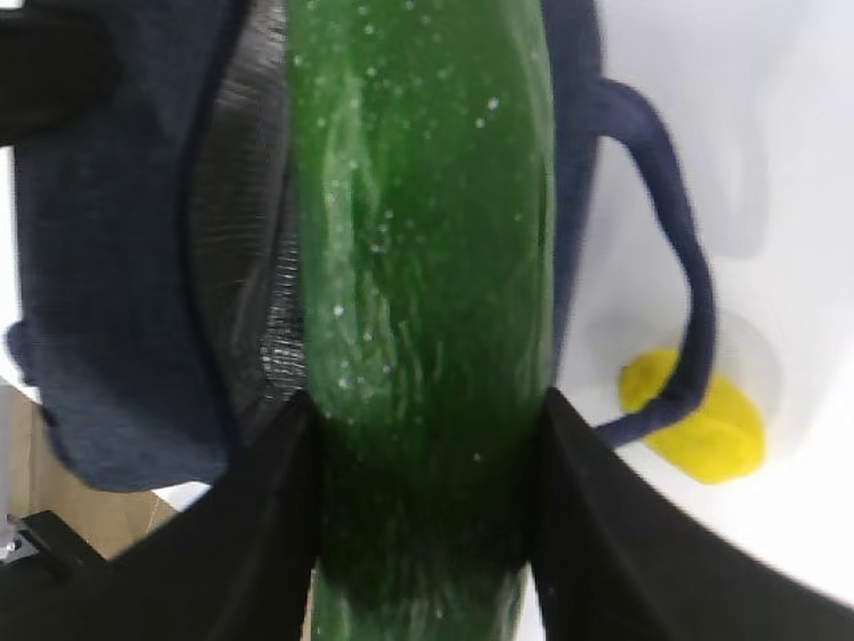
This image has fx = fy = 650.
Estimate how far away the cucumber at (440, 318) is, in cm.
10.0
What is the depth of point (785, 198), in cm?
29.8
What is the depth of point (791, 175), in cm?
29.6
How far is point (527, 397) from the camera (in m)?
0.10
